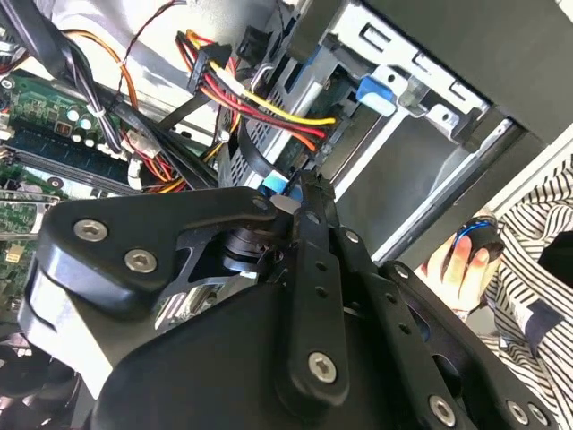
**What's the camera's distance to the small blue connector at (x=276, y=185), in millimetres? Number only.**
175

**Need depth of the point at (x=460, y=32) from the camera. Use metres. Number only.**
0.125

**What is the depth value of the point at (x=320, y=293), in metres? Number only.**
0.084

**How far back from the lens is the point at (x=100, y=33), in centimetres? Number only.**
25.1

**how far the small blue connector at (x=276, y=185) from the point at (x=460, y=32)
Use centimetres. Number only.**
9.8

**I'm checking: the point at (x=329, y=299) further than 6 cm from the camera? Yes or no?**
yes

